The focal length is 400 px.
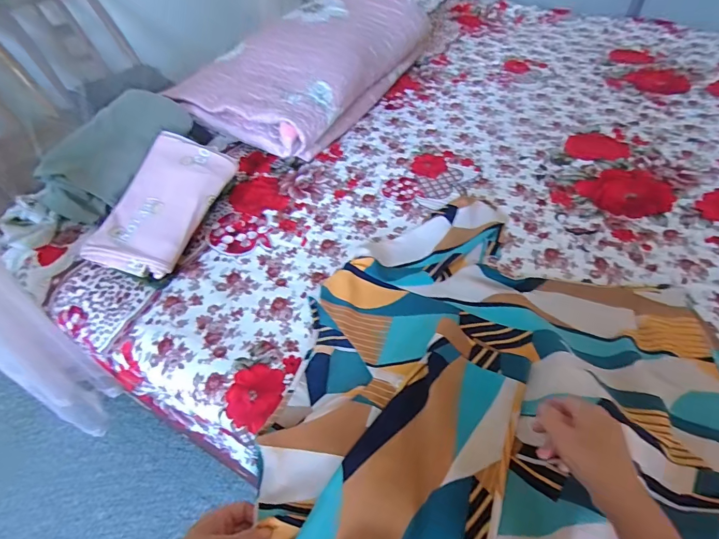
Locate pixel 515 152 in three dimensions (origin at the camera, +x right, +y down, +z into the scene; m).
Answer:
(0.343, -0.255, 0.888)

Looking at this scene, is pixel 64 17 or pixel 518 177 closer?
pixel 518 177

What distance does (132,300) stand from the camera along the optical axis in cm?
62.2

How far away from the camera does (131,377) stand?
598 millimetres

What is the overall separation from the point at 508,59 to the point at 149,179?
3.562 ft

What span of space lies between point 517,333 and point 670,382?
18.4 centimetres

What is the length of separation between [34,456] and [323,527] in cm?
94.5

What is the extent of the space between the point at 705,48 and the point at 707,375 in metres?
1.30

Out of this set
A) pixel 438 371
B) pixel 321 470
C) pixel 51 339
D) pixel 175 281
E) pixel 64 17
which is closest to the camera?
pixel 321 470

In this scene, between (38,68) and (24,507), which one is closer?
(24,507)

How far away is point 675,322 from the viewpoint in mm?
550

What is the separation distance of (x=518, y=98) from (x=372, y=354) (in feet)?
2.83

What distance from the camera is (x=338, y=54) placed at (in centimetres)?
97.8

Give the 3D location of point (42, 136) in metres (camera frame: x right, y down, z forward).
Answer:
(-0.648, -0.271, 0.844)

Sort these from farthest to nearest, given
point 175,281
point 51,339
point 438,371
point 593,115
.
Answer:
point 593,115 > point 51,339 > point 175,281 > point 438,371

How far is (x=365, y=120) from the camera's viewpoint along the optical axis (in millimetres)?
993

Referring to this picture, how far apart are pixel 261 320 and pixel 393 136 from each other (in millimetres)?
573

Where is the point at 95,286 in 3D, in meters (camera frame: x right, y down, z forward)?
(-0.422, 0.028, 0.648)

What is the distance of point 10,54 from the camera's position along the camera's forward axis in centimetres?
155.5

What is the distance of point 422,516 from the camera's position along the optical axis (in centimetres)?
40.5

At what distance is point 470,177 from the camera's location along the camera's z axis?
2.691 ft

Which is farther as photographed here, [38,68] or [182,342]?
[38,68]

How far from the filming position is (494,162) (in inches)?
33.91
